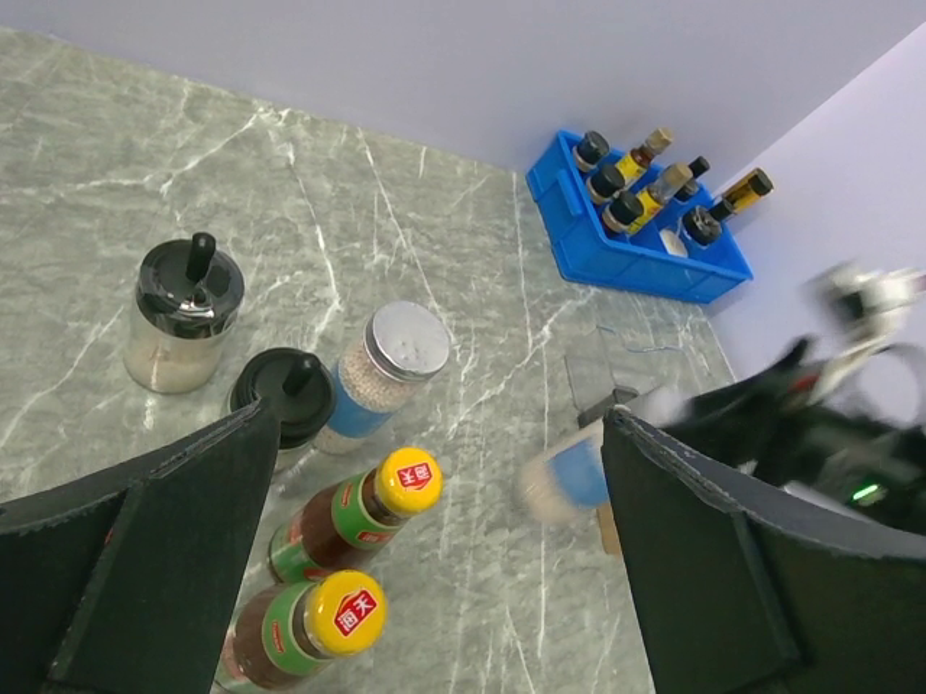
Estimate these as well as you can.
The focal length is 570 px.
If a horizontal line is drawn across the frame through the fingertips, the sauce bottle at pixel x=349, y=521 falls below it.
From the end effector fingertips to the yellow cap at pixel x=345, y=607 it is 0.127 m.
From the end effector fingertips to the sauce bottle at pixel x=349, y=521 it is 0.179 m.
